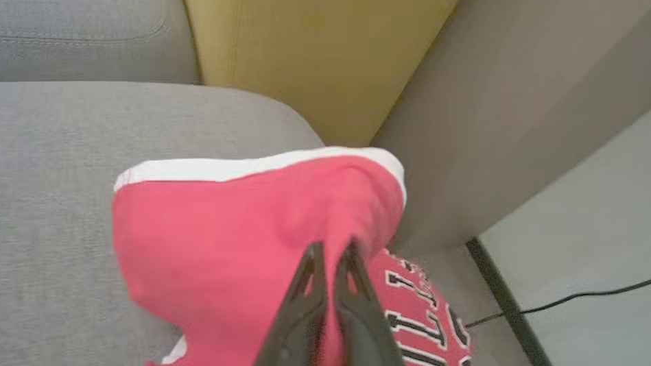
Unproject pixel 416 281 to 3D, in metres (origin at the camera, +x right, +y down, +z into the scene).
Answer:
(0.071, 0.076, 0.254)

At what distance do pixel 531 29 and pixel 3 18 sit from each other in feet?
1.938

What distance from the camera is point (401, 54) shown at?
477 millimetres

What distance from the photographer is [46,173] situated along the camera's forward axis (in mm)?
241

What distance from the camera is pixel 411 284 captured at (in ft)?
0.817

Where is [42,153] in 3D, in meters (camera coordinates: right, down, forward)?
(-0.212, -0.022, 0.252)

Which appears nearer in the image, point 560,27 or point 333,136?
point 560,27

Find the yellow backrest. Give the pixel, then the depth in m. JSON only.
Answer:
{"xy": [312, 26], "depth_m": 0.405}

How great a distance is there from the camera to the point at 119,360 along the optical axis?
180mm

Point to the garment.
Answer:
[216,245]

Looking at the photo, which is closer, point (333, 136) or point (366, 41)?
point (366, 41)

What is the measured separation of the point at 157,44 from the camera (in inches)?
17.29

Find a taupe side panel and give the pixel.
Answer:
(538, 88)

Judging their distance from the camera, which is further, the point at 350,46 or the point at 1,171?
the point at 350,46

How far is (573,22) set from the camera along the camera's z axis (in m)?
0.383

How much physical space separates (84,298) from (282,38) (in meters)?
0.333

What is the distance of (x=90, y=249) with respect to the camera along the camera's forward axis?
0.214 m

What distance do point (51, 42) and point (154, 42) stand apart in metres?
0.108

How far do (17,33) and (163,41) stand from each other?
148 mm

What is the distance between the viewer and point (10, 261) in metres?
0.194
